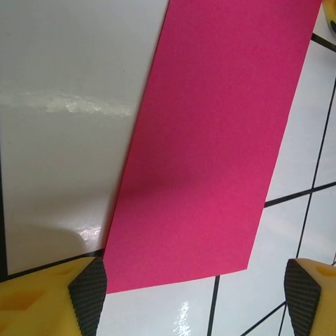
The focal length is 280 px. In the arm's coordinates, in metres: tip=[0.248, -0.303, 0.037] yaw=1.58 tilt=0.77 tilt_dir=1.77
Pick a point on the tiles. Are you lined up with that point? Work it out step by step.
Tiles: pixel (53, 140)
Going straight down, the gripper lands at: (148, 237)
Error right in the image ~ -0.030 m
Error up in the image ~ 0.045 m
Image right, in the arm's axes = (cos(yaw), sin(yaw)) = (cos(1.58), sin(1.58)) = (-0.009, 1.000)
Image up, in the arm's axes = (-sin(yaw), cos(yaw)) = (-1.000, -0.009)
Move = error right * image right + error up * image up = -0.030 * (-0.009, 1.000) + 0.045 * (-1.000, -0.009) = (-0.045, -0.030) m
Target = tip + move = (0.248, -0.303) + (-0.045, -0.030) = (0.203, -0.333) m
Length of the move = sqrt((-0.045)**2 + (-0.030)**2) = 0.054 m
Lined up (within 0.02 m)? 0.054 >= 0.02, so no
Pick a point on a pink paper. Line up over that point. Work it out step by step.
Pink paper: pixel (214, 140)
Going straight down, the gripper lands at: (148, 237)
Error right in the image ~ 0.037 m
Error up in the image ~ 0.035 m
Image right, in the arm's axes = (cos(yaw), sin(yaw)) = (cos(1.58), sin(1.58)) = (-0.009, 1.000)
Image up, in the arm's axes = (-sin(yaw), cos(yaw)) = (-1.000, -0.009)
Move = error right * image right + error up * image up = 0.037 * (-0.009, 1.000) + 0.035 * (-1.000, -0.009) = (-0.035, 0.037) m
Target = tip + move = (0.248, -0.303) + (-0.035, 0.037) = (0.213, -0.266) m
Length of the move = sqrt((-0.035)**2 + 0.037**2) = 0.051 m
Lined up to begin with (within 0.02 m)? 0.051 >= 0.02, so no
